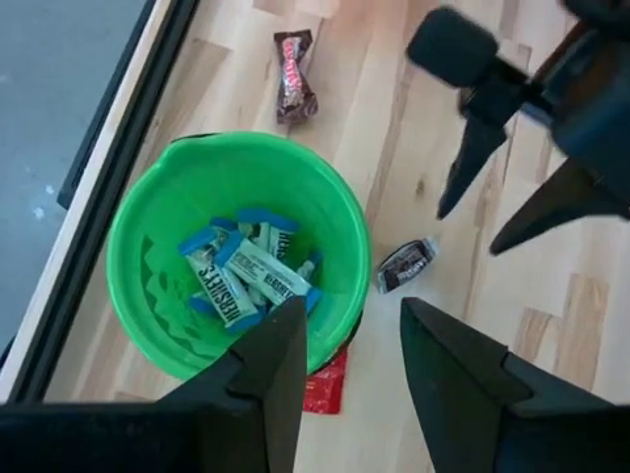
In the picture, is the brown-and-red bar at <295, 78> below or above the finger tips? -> In the picture, the brown-and-red bar at <295, 78> is above the finger tips.
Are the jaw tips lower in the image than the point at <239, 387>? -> Nope.
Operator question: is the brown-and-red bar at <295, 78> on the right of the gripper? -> nope
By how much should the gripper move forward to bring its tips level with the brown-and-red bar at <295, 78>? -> 34.0 cm or so.
